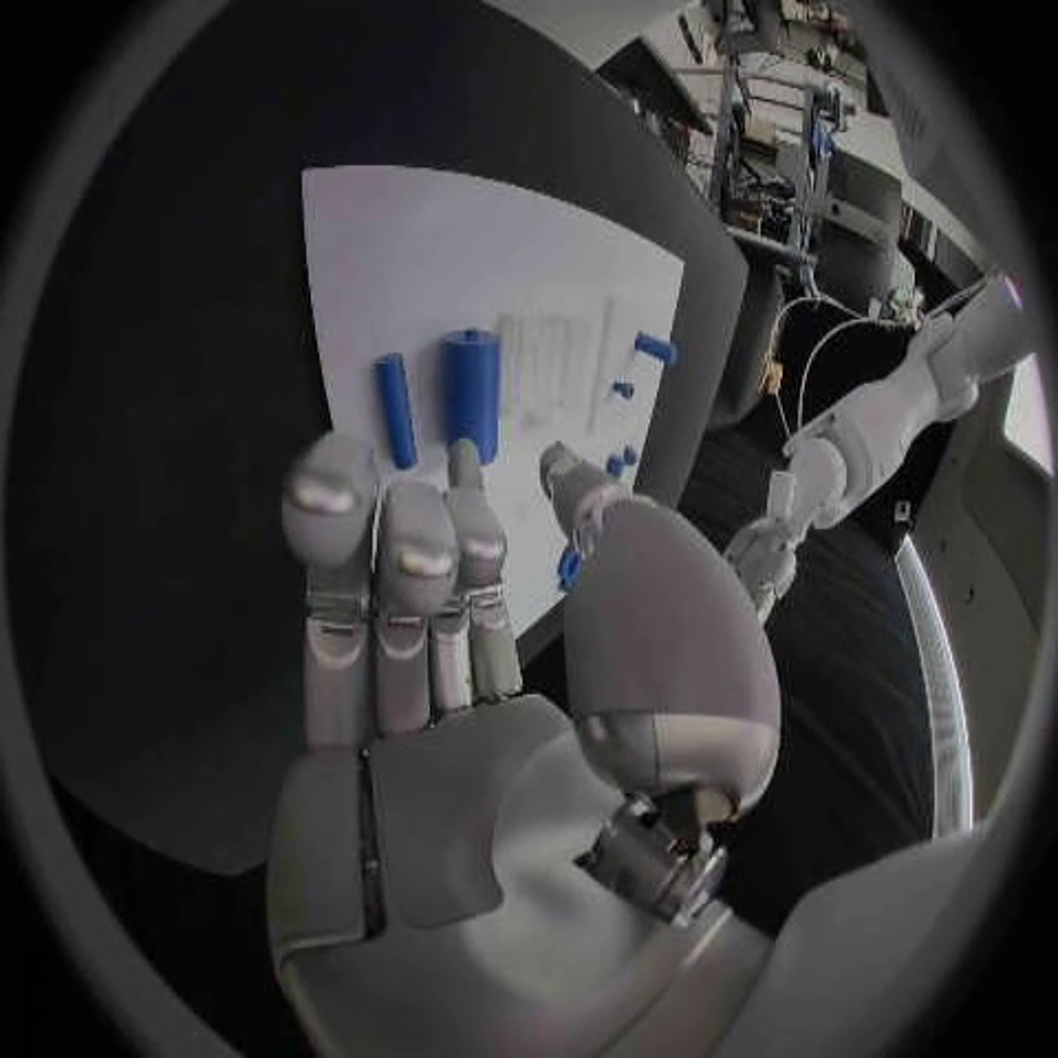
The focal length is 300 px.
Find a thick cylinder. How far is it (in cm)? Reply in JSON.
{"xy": [468, 395], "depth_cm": 14.6}
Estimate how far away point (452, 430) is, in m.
0.161
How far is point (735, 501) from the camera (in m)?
1.586
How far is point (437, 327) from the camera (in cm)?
14.7
